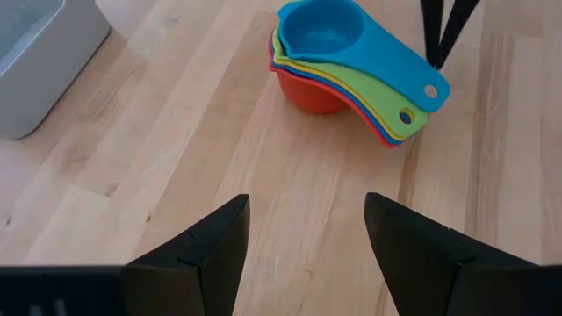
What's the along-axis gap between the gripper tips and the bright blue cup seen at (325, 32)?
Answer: About 160 mm.
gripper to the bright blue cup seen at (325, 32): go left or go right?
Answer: Right.
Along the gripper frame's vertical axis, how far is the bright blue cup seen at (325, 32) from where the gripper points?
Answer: Up: 76 mm.
